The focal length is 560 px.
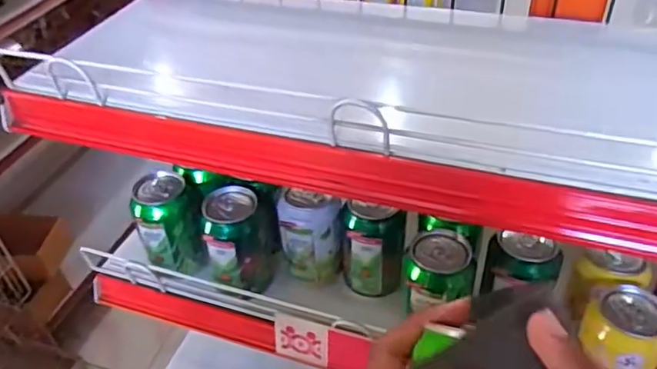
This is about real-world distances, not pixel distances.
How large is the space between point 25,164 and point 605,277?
1674mm

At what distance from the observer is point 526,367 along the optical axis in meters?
0.195

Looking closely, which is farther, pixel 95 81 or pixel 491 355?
pixel 95 81

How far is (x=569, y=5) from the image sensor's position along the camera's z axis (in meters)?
0.551

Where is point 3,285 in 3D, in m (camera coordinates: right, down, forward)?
(-0.726, 0.226, 1.253)

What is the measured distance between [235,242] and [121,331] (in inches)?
43.55

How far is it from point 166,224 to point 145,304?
142 millimetres

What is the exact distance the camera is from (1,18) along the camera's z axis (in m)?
1.261

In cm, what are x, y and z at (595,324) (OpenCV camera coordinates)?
(22.4, 11.8, 47.2)

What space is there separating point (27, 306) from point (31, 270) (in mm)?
86

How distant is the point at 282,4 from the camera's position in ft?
2.117

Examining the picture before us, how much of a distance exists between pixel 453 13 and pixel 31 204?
1630 mm

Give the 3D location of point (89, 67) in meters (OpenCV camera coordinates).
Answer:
(-0.184, -0.090, 0.432)

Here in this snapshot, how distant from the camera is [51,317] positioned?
4.892ft

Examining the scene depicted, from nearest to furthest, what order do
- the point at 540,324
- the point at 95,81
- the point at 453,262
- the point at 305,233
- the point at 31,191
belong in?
the point at 540,324
the point at 95,81
the point at 453,262
the point at 305,233
the point at 31,191

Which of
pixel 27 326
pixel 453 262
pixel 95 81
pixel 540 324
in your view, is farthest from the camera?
pixel 27 326

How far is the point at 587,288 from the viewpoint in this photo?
0.515 m

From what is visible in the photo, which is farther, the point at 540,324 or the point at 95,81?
the point at 95,81

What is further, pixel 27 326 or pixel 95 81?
pixel 27 326

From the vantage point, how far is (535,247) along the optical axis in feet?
1.610

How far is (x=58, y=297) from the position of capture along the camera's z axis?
1514 millimetres

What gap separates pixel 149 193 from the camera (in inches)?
22.40

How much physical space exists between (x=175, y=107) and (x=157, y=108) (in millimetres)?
16
